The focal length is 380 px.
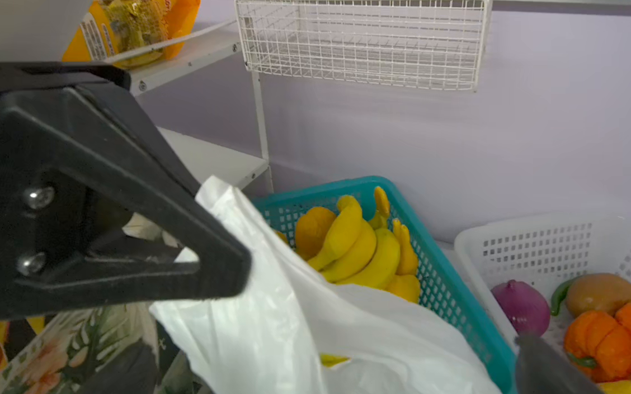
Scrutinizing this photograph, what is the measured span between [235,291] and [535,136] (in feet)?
1.71

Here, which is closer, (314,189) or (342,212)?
(342,212)

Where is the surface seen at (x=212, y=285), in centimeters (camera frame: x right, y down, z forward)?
(-3.1, 2.4, 12.1)

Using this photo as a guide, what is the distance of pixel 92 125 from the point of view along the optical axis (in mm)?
116

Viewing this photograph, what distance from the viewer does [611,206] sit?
1.704ft

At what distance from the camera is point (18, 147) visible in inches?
4.11

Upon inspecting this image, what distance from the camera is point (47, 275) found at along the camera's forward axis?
0.405ft

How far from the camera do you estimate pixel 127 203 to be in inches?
4.40

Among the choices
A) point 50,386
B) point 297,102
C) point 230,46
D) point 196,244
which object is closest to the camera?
point 196,244

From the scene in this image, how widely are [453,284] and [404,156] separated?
22.9 cm

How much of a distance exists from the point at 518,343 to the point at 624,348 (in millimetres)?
428

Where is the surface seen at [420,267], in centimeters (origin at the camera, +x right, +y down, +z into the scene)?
(13.9, 8.3, 50.6)

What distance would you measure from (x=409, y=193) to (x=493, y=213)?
134 millimetres

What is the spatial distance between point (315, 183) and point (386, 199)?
8.29 inches

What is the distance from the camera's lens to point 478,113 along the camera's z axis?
524 mm

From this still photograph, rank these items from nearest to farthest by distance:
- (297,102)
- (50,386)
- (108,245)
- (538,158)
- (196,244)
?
1. (196,244)
2. (108,245)
3. (50,386)
4. (538,158)
5. (297,102)

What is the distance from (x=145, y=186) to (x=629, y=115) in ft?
1.85

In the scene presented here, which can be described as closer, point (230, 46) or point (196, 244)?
point (196, 244)

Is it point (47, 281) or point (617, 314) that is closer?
point (47, 281)

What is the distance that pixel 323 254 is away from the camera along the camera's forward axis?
443 millimetres

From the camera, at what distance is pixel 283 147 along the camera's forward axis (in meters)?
0.70

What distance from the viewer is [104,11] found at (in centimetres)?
32.5

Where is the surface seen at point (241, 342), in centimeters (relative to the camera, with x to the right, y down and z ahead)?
(-2.4, 4.4, 13.2)
